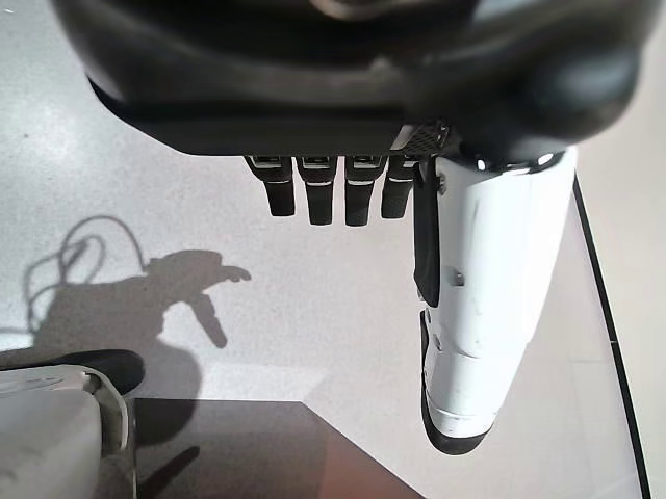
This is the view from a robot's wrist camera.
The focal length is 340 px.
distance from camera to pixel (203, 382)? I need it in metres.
0.543 metres

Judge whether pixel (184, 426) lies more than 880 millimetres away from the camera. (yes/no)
no

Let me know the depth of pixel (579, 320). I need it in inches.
50.5 inches

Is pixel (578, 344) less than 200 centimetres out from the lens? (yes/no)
yes

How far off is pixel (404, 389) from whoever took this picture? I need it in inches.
29.8 inches

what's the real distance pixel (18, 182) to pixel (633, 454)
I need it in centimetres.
188.0 centimetres

